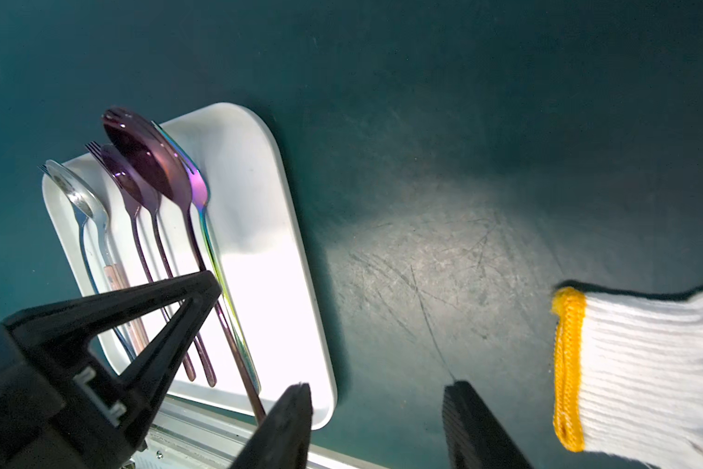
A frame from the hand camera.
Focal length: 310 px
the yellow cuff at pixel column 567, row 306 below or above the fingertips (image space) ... above
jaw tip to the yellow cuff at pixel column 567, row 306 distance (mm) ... 101
